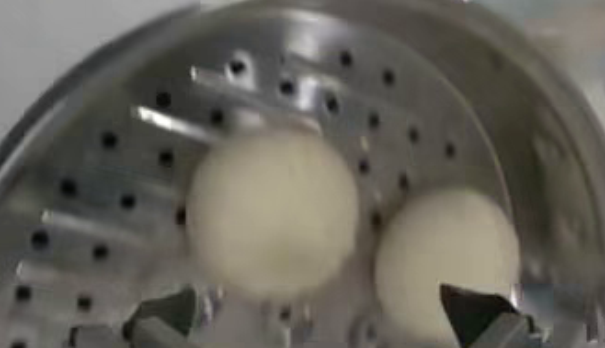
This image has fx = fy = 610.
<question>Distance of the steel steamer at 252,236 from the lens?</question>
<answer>about 23.8 cm</answer>
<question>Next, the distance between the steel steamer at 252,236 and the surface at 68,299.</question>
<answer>about 8.3 cm</answer>
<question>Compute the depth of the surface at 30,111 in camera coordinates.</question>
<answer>about 18.3 cm</answer>
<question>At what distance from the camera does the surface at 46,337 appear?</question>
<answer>about 24.8 cm</answer>
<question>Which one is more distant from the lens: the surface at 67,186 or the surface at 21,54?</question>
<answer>the surface at 21,54</answer>
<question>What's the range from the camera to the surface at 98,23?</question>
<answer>about 37.7 cm</answer>
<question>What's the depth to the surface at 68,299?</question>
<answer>about 25.0 cm</answer>
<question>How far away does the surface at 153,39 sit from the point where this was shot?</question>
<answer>about 18.7 cm</answer>
